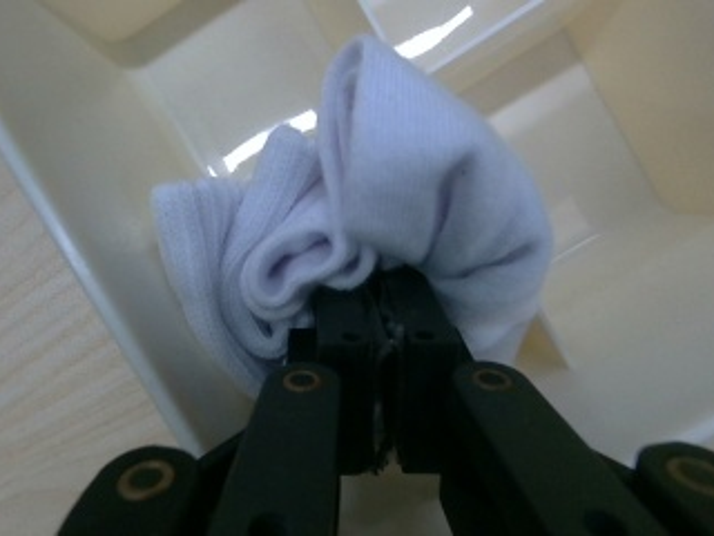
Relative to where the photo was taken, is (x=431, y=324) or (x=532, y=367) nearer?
(x=431, y=324)

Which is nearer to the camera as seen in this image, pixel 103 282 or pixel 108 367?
pixel 103 282

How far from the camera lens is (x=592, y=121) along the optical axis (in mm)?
141

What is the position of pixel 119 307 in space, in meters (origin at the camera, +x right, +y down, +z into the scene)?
(-0.035, 0.006, 0.070)

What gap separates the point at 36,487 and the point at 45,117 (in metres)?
0.127

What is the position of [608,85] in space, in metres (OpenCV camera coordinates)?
(0.068, -0.049, 0.135)

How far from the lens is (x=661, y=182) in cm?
13.8

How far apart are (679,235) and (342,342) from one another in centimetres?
12.0

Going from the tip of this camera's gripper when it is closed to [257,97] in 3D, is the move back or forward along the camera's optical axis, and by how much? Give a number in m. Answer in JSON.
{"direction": "forward", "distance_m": 0.024}

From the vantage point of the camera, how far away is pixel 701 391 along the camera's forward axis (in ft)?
0.491

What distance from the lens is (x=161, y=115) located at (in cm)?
13.6

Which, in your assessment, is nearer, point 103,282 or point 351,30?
point 103,282

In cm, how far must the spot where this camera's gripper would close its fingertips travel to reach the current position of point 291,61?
7.4

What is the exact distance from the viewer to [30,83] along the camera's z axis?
7.8 centimetres

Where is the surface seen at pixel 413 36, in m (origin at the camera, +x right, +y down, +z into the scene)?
(0.016, -0.065, 0.138)

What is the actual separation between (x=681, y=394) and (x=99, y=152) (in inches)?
6.66

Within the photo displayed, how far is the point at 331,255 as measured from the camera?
9.0cm

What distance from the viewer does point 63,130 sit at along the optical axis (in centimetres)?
8.1

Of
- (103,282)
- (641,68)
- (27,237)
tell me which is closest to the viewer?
(103,282)

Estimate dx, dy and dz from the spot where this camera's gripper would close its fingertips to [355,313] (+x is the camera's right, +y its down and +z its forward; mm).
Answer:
(-3, 0, -30)

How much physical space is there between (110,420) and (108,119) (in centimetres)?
9.3

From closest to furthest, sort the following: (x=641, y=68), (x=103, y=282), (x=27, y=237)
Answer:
(x=103, y=282) < (x=641, y=68) < (x=27, y=237)

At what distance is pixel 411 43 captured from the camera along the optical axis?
0.138 meters

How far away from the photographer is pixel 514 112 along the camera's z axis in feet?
0.462

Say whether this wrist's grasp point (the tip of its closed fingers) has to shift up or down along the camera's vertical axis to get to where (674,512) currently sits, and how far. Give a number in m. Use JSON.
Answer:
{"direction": "down", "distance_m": 0.018}

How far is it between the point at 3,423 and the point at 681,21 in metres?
0.208
